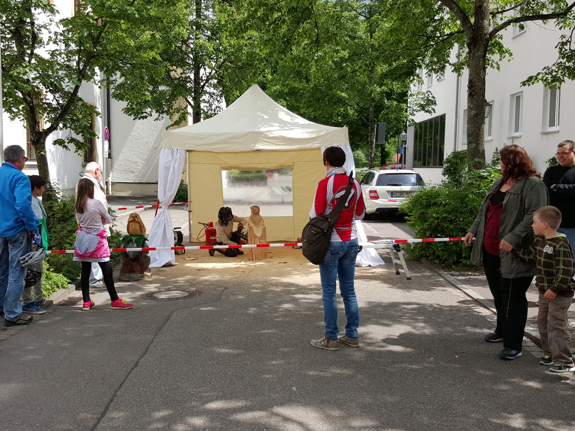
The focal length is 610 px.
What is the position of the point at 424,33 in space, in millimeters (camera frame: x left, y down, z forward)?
(-2977, -3961, 13321)

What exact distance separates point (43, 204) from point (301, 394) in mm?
7111

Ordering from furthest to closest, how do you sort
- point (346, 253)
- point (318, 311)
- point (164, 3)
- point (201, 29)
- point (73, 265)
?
point (201, 29)
point (164, 3)
point (73, 265)
point (318, 311)
point (346, 253)

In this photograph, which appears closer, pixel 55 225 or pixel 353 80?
pixel 55 225

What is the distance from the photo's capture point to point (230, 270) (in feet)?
33.0

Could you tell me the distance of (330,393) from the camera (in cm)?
445

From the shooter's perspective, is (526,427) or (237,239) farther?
(237,239)

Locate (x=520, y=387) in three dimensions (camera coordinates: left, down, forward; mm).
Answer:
(-1742, 1289, 4646)

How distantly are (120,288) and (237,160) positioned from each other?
511cm

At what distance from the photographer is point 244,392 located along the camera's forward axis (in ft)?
14.5

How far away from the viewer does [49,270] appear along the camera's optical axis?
8.10 meters

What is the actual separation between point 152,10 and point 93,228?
5382 millimetres

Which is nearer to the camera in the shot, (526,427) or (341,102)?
(526,427)

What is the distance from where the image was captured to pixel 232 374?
4812mm

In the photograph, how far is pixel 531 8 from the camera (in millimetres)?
12308

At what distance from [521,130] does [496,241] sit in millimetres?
16186

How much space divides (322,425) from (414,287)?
491cm

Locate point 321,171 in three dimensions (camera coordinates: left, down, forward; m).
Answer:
(-0.72, -0.93, 12.88)

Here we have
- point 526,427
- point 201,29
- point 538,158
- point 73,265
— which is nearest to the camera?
point 526,427

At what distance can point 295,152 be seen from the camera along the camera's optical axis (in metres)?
12.8

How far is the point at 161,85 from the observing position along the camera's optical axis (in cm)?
2398

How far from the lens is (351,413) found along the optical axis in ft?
13.4

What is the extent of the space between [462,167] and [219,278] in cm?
506
